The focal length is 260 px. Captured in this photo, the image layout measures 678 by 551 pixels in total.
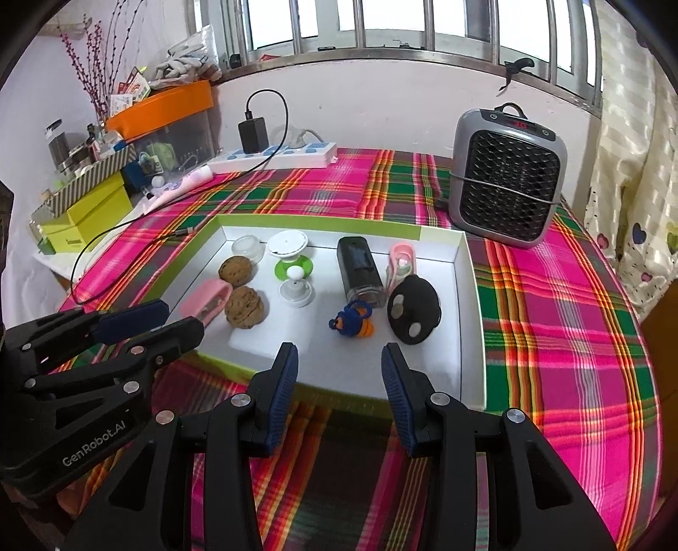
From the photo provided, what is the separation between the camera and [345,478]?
11.2cm

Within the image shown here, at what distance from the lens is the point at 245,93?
46.8 centimetres

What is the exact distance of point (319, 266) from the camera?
225 mm

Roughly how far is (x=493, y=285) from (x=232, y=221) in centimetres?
25.5

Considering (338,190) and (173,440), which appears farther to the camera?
(338,190)

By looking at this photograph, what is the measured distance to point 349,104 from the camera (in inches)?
17.84

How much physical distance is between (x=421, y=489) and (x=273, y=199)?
343 millimetres

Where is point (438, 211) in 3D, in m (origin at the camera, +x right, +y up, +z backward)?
(0.120, 0.086, -0.284)

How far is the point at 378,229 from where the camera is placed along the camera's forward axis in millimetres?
211

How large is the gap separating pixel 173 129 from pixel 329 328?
0.553 m

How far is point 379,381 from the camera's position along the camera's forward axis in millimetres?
151

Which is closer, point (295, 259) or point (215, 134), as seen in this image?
point (295, 259)

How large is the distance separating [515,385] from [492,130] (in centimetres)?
20.3

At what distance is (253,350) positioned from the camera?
17.1cm

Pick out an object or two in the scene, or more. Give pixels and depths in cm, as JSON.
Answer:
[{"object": "black round case", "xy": [413, 309], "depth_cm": 15.6}, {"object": "pink clip", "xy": [208, 301], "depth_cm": 17.6}, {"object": "white power strip", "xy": [279, 159], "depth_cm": 40.1}, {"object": "white knob", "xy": [296, 288], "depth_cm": 18.5}, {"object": "blue knitted toy", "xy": [354, 324], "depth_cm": 16.4}, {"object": "grey fan heater", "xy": [508, 178], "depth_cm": 18.5}]

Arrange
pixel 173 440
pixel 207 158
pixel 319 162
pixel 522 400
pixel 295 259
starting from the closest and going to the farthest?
pixel 173 440 → pixel 522 400 → pixel 295 259 → pixel 319 162 → pixel 207 158

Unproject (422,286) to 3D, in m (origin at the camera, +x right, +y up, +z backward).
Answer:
(0.054, -0.001, -0.159)

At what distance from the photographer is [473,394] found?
0.116m
